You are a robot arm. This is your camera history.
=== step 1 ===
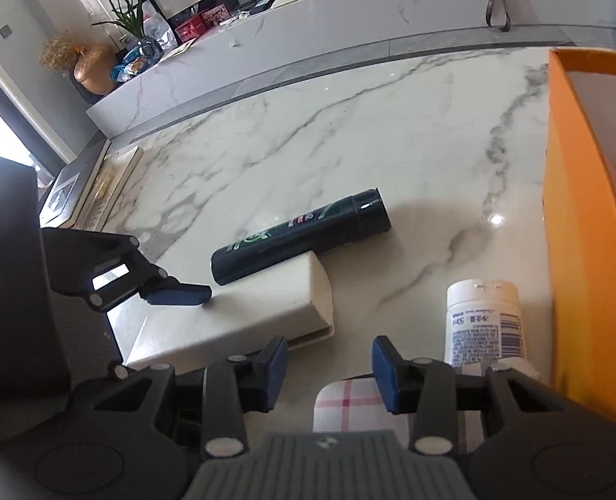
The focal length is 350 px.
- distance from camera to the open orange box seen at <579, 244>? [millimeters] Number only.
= 118
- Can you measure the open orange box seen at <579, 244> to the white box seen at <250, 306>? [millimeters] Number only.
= 174
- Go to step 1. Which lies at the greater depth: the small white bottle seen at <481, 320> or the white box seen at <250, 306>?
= white box
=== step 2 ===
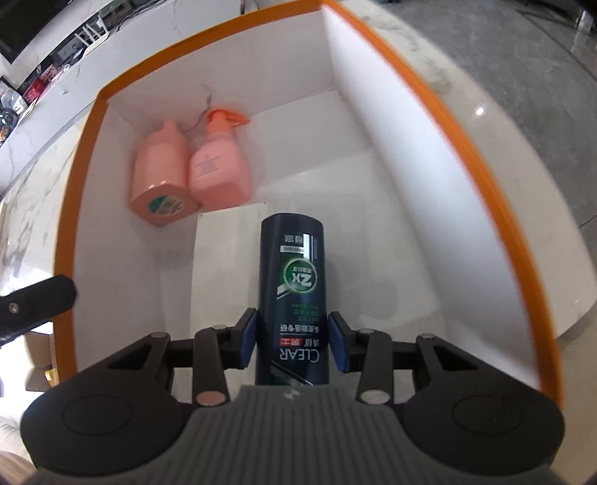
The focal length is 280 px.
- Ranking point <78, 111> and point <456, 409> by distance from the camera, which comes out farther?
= point <78, 111>
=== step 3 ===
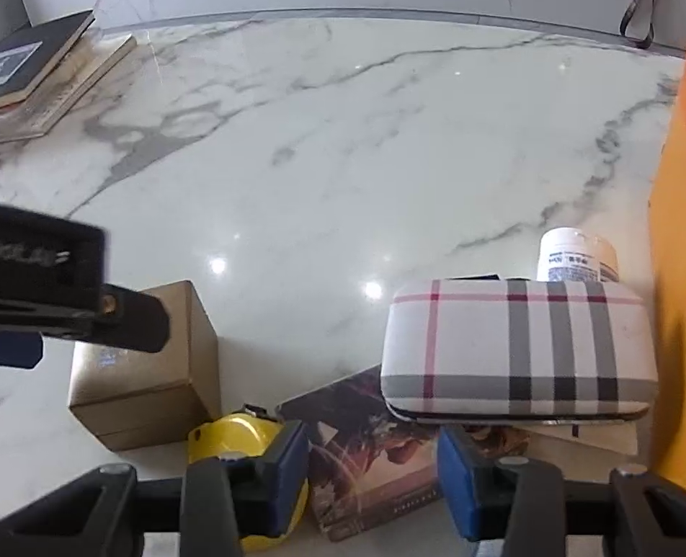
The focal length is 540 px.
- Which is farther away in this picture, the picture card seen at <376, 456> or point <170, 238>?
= point <170, 238>
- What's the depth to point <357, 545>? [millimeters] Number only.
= 189
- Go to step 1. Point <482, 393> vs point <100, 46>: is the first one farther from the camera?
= no
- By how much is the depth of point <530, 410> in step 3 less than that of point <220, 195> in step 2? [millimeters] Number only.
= 31
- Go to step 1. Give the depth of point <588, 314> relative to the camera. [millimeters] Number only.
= 98
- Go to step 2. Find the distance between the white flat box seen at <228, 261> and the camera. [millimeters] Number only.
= 166
